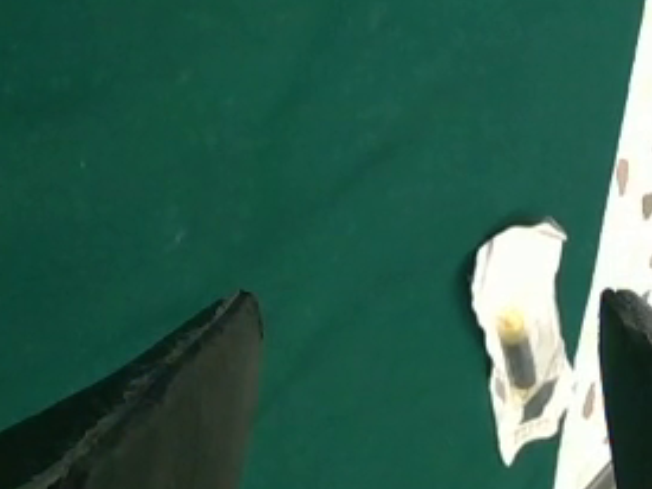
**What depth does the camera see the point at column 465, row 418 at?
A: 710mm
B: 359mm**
B

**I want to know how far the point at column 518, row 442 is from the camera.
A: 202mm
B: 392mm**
B

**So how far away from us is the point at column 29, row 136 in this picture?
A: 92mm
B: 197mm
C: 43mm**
B

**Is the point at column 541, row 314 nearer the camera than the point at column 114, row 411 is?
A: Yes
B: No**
B

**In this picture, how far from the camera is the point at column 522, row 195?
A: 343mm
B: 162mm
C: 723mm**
A

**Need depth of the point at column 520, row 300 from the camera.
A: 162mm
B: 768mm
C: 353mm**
C

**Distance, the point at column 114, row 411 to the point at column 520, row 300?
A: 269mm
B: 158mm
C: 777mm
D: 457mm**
A

